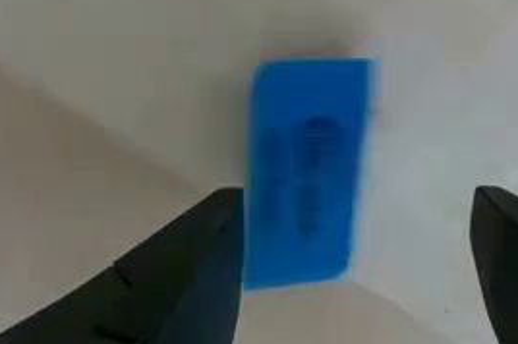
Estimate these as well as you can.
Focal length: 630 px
I need the width of the blue eraser.
A) 3.5 cm
B) 2.1 cm
B
Looking at this photo, what's the depth of the blue eraser?
A) 10.9 cm
B) 6.7 cm
A
